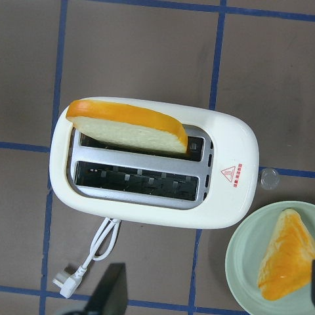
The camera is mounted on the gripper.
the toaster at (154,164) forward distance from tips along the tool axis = 0.17 meters.
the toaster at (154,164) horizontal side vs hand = Left.
